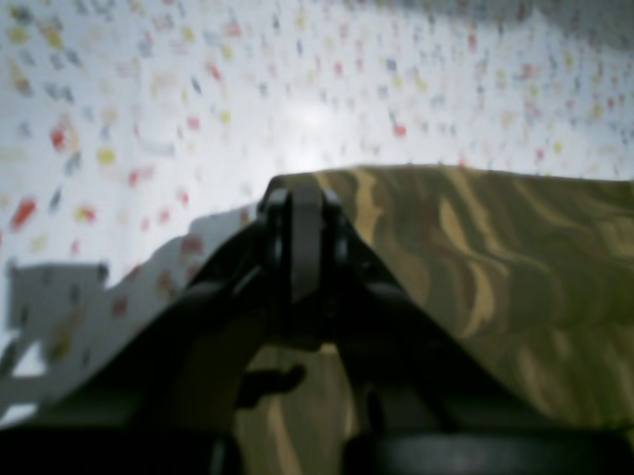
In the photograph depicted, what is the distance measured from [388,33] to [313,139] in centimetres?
16.6

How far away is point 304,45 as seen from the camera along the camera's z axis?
0.33 metres

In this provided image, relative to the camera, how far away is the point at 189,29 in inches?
11.90

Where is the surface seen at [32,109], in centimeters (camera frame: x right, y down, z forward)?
(-19.6, -8.8, 23.7)

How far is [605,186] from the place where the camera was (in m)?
0.34

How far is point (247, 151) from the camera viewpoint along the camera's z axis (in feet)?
0.87

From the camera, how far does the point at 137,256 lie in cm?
21.4

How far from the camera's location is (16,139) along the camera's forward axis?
0.23 metres

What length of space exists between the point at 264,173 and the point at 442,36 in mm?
263

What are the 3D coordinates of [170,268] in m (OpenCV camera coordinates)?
(-0.090, 0.019, 0.216)

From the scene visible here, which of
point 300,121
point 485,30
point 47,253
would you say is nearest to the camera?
point 47,253

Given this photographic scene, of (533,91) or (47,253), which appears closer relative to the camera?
(47,253)

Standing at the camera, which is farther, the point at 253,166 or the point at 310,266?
the point at 253,166

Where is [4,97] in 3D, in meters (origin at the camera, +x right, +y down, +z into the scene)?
(-0.215, -0.096, 0.236)

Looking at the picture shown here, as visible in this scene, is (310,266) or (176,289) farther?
(176,289)

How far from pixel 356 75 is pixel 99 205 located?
23.8 centimetres

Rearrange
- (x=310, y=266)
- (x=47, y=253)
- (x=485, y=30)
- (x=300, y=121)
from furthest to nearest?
(x=485, y=30) → (x=300, y=121) → (x=47, y=253) → (x=310, y=266)

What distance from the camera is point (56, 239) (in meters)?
0.21

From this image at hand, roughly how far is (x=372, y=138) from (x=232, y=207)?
132 mm

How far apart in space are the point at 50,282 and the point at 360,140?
0.24 meters

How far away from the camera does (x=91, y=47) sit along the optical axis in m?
0.27

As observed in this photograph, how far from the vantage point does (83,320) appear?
0.19 metres

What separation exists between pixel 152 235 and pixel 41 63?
0.16 m
